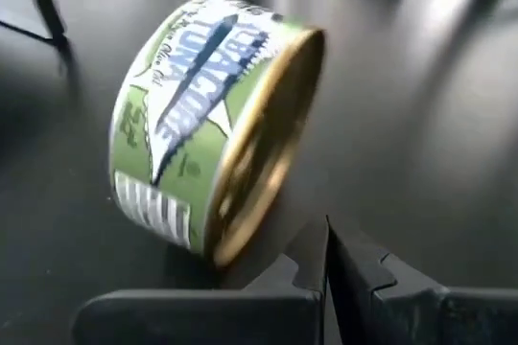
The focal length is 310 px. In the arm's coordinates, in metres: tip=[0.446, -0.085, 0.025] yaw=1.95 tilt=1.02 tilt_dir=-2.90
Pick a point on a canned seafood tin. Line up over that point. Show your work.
Canned seafood tin: at (217, 144)
Spot straight below the gripper: (309, 261)
Offset right in the image: about -0.038 m
Offset up in the image: about 0.001 m
Image right, in the arm's axes = (cos(yaw), sin(yaw)) = (cos(1.95), sin(1.95)) = (-0.370, 0.929)
Image up, in the arm's axes = (-sin(yaw), cos(yaw)) = (-0.929, -0.370)
Move = offset right * image right + offset up * image up = -0.038 * (-0.370, 0.929) + 0.001 * (-0.929, -0.370) = (0.013, -0.036) m
Goal = tip + move = (0.446, -0.085) + (0.013, -0.036) = (0.459, -0.121) m
Distance to move = sqrt(0.013^2 + (-0.036)^2) = 0.038 m
Lined up to begin with (within 0.02 m)? 0.038 >= 0.02, so no
